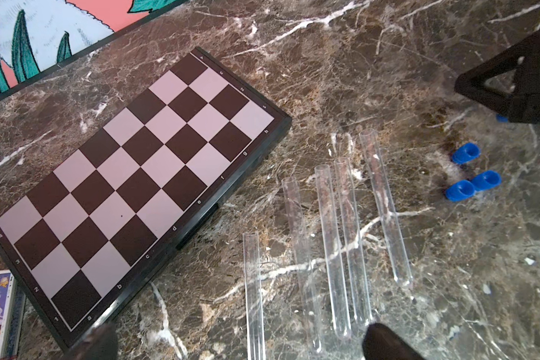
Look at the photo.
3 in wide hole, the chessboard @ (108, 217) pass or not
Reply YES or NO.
NO
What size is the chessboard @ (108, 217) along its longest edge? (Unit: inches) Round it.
roughly 11 in
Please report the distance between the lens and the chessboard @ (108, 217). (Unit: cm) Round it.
roughly 24 cm
